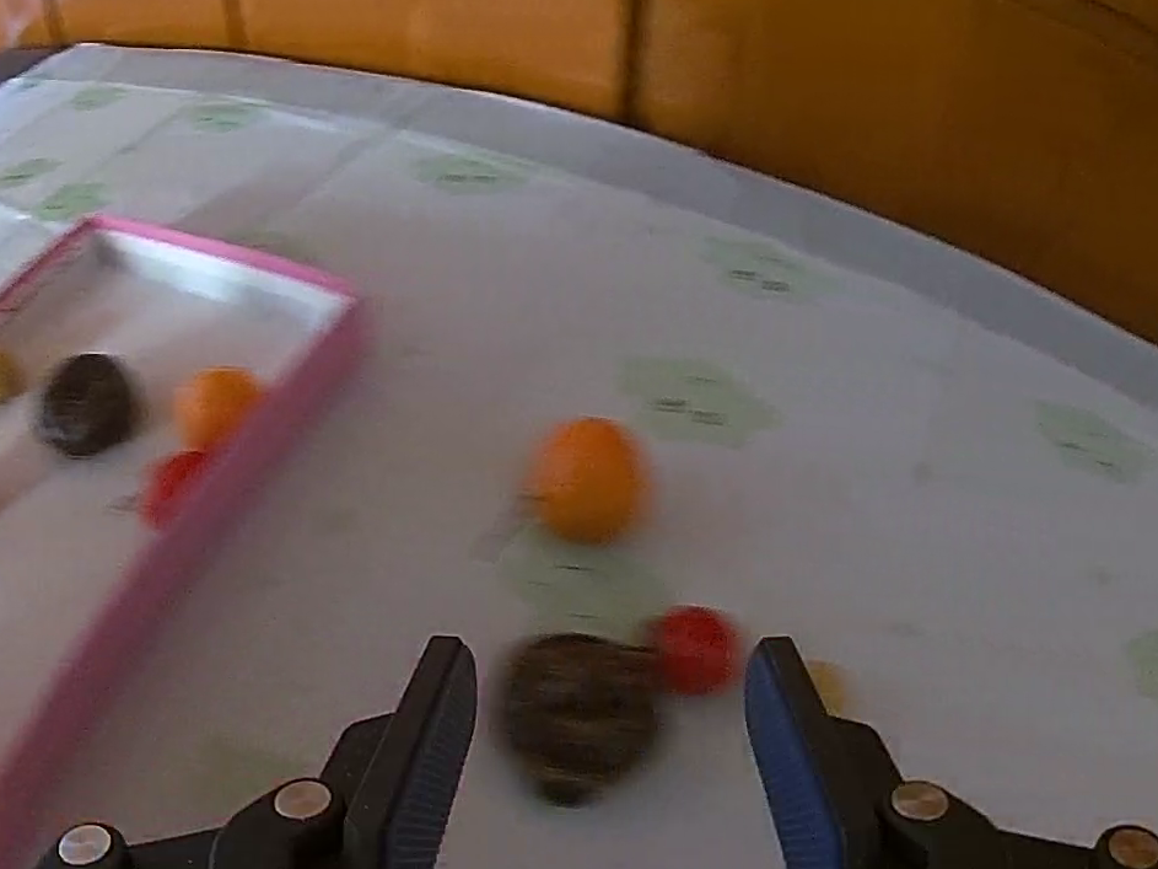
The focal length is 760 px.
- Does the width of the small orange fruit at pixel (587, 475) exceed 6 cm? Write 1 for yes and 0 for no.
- 0
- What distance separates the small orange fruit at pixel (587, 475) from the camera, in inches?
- 9.4 in
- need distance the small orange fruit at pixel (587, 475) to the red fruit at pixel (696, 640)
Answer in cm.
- 6.2 cm
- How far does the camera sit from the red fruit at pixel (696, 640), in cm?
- 21.9 cm
